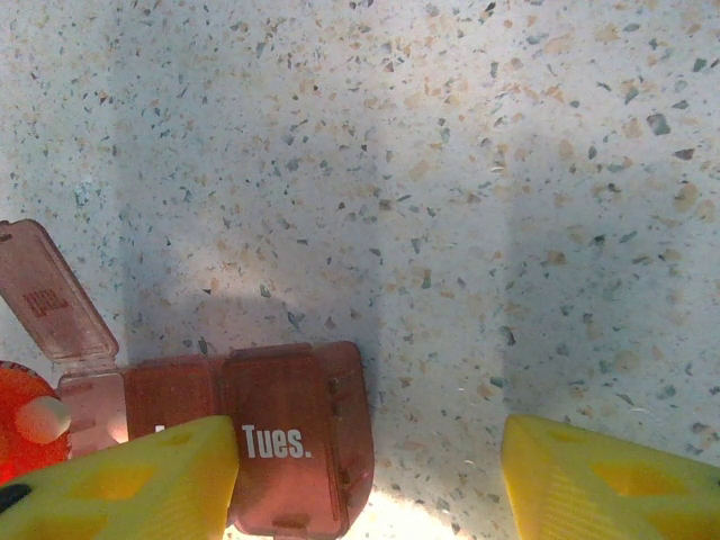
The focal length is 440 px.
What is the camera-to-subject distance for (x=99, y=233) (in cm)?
14.6

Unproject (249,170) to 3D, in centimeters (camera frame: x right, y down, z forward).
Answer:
(-3.2, -2.9, 12.4)

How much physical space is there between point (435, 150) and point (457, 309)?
1.49 inches

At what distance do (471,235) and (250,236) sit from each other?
6.1 centimetres

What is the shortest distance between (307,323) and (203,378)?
0.029 meters

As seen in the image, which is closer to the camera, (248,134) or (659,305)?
(659,305)

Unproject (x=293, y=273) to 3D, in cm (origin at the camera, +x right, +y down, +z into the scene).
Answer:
(-1.8, 0.0, 11.7)

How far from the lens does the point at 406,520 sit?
0.104 m

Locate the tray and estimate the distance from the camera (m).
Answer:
[288,433], 0.093 m

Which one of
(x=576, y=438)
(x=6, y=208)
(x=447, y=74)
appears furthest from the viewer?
(x=6, y=208)

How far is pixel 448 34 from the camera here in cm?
10.3

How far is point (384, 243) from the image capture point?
10.8cm

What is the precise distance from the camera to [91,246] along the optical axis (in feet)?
0.483

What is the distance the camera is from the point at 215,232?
0.128 m

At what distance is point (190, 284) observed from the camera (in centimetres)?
13.1

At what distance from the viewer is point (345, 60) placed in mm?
113

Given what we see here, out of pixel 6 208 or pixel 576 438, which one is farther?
pixel 6 208

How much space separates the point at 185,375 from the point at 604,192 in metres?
0.101
